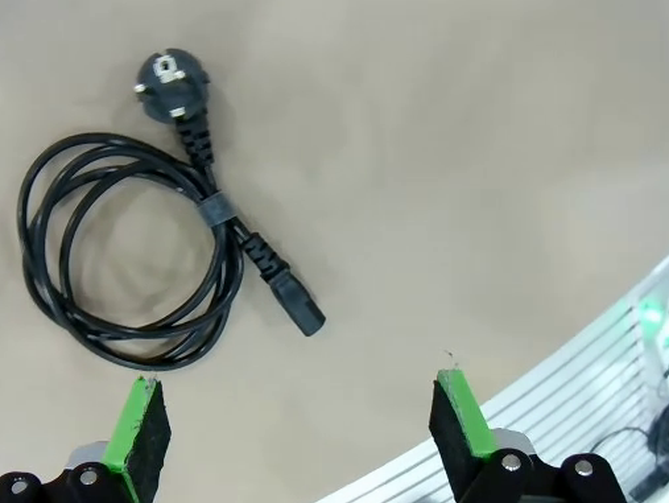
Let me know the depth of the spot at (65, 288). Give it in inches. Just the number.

9.3

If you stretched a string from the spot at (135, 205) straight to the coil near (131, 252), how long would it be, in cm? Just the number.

2.7

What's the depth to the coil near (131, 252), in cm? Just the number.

25.0

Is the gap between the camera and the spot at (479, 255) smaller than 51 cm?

Yep

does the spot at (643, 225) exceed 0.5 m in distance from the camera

Nope

